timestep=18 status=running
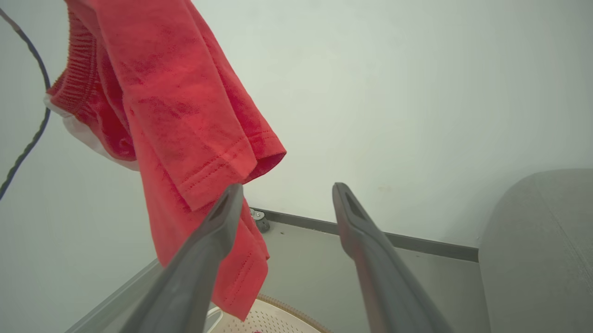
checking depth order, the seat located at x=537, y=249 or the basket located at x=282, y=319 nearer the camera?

seat

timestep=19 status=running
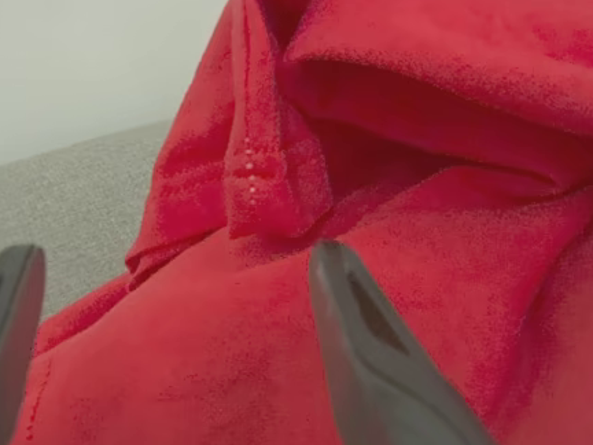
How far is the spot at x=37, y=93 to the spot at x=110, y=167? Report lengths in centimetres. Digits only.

14.0

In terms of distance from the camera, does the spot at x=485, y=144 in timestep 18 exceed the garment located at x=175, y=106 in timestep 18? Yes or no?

Yes.

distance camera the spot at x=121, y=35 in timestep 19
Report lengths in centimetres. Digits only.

40.5

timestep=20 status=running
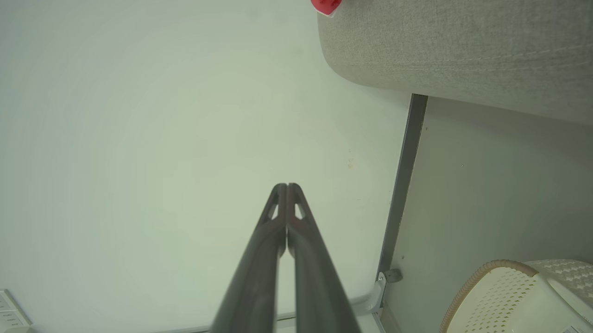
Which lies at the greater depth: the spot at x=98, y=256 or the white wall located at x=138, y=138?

spot at x=98, y=256

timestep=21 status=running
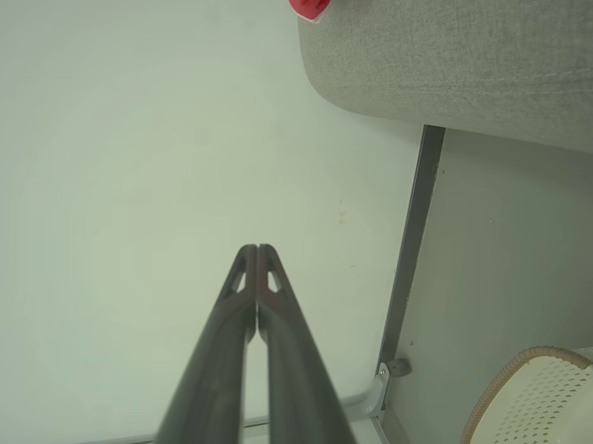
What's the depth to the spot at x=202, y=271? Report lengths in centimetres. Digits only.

66.4

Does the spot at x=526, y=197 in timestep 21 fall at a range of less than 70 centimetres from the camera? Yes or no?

Yes.

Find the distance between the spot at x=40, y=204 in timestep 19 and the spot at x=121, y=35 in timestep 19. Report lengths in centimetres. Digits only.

16.7

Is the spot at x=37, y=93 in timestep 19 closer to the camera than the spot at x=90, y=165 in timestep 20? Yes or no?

Yes.

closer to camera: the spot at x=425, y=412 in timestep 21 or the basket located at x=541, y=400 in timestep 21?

basket located at x=541, y=400 in timestep 21

